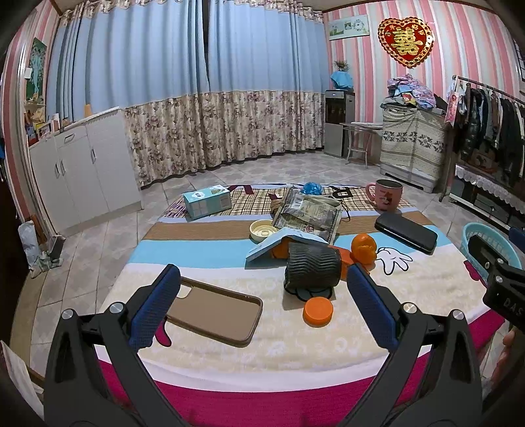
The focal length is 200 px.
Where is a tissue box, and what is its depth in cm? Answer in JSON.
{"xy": [214, 199], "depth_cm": 49.1}
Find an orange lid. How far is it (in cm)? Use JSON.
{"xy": [318, 310], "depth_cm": 23.2}
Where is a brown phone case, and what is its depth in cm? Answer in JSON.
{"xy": [226, 316], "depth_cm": 24.2}
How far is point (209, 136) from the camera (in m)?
2.269
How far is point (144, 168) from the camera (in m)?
1.990
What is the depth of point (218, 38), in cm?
176.8
